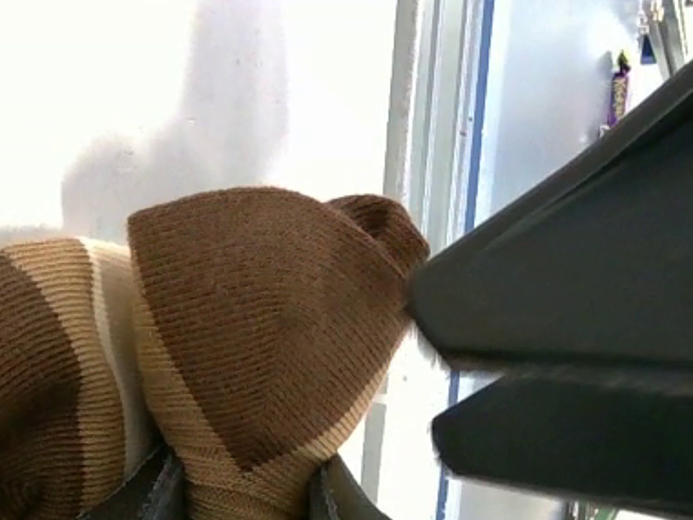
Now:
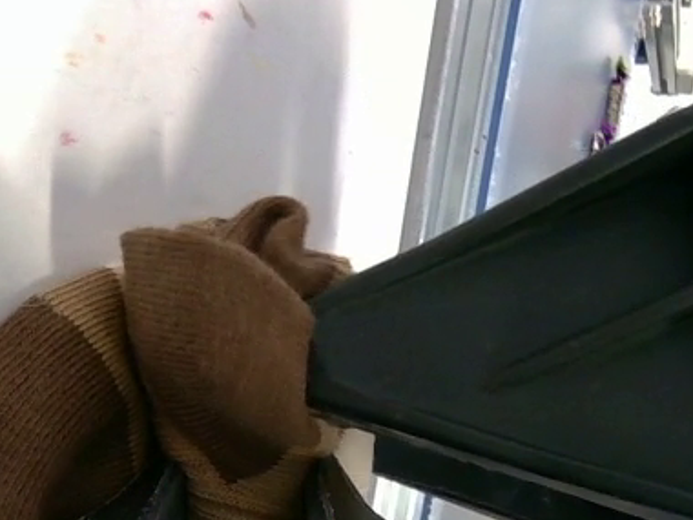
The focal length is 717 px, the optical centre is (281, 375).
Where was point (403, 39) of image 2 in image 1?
[364, 10]
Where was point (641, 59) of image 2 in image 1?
[648, 58]
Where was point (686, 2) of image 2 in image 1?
[690, 1]
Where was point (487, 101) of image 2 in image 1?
[469, 82]
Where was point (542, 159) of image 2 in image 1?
[541, 150]
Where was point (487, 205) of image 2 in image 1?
[479, 189]
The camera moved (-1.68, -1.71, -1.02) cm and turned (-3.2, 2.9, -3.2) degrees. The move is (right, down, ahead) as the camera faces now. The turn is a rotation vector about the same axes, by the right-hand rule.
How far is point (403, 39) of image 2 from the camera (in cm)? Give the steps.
In image 1: (364, 10)
Lens distortion: small
Corrected for the turn = (364, 10) rotated by (3.2, -2.9, 3.2) degrees = (351, -35)
Disparity in y = -35 − 39 = -74 px
Pixels from centre = -35 − 375 = -410 px
Depth = (focal length × move down − pixels from centre × move ahead) ÷ disparity = (717 × (-1.71) − (-410) × (-1.02)) ÷ (-74) = (-1226.07 − 418.2) ÷ (-74) = -1644.27 ÷ (-74) = 22.2 cm
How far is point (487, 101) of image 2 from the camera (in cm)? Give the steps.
In image 1: (469, 82)
Lens distortion: small
Corrected for the turn = (469, 82) rotated by (3.2, -2.9, 3.2) degrees = (452, 48)
Disparity in y = 48 − 101 = -53 px
Pixels from centre = 48 − 375 = -327 px
Depth = (focal length × move down − pixels from centre × move ahead) ÷ disparity = (717 × (-1.71) − (-327) × (-1.02)) ÷ (-53) = (-1226.07 − 333.54) ÷ (-53) = -1559.61 ÷ (-53) = 29.4 cm
